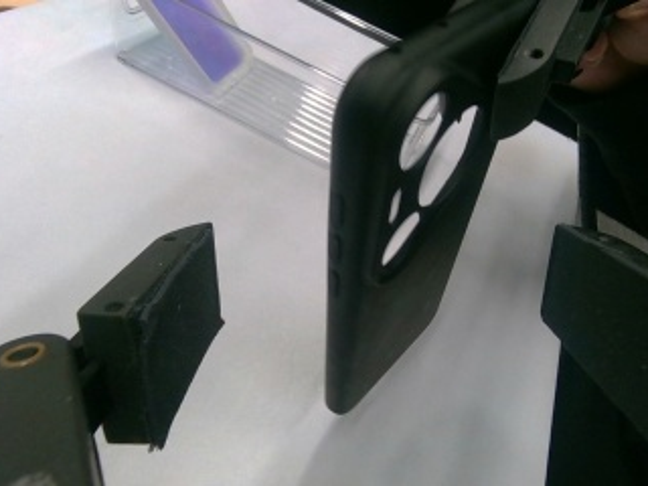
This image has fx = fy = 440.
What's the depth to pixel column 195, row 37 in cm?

34.4

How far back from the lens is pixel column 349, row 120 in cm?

8.6

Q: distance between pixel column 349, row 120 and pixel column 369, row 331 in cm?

7.9

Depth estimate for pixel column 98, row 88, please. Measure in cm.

33.3

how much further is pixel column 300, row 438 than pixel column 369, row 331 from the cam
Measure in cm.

7.1

